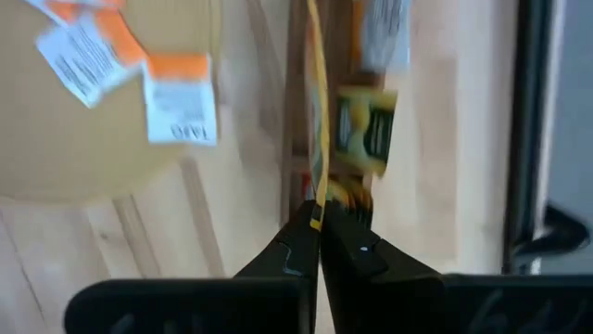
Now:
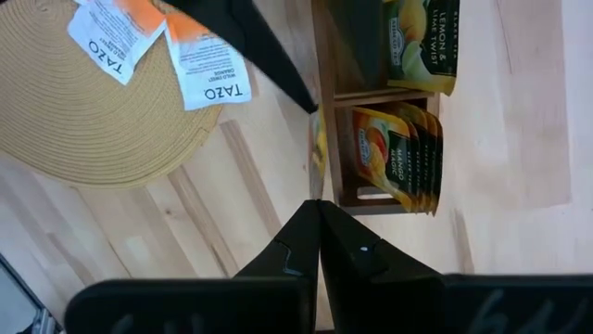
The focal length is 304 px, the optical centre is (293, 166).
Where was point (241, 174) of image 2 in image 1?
[190, 209]
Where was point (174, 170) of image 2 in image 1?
[123, 197]
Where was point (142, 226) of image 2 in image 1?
[68, 249]
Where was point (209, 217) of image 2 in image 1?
[149, 246]
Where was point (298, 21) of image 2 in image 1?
[269, 87]
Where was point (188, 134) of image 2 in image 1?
[145, 164]
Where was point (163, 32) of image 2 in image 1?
[142, 69]
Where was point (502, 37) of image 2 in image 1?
[419, 133]
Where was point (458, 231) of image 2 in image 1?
hidden
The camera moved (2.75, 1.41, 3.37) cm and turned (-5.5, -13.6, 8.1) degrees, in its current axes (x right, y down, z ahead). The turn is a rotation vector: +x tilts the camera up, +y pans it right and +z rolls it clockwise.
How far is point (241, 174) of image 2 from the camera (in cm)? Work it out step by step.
In image 1: (190, 209)
Lens distortion: small
Corrected for the turn = (190, 209) rotated by (5.5, 13.6, -8.1) degrees = (271, 187)
Shift in x = 271 - 241 = 30 px
Pixels from centre = 271 - 293 = -22 px
Depth = (focal length * move right - pixels from centre * move ahead) / shift = (304 * 2.75 - (-22) * 3.37) / 30 = (836 - (-74.14)) / 30 = 910.14 / 30 = 30.3 cm
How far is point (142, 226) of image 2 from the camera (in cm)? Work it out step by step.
In image 1: (68, 249)
Lens distortion: small
Corrected for the turn = (68, 249) rotated by (5.5, 13.6, -8.1) degrees = (177, 232)
Shift in x = 177 - 142 = 35 px
Pixels from centre = 177 - 293 = -116 px
Depth = (focal length * move right - pixels from centre * move ahead) / shift = (304 * 2.75 - (-116) * 3.37) / 35 = (836 - (-390.92)) / 35 = 1226.92 / 35 = 35.1 cm
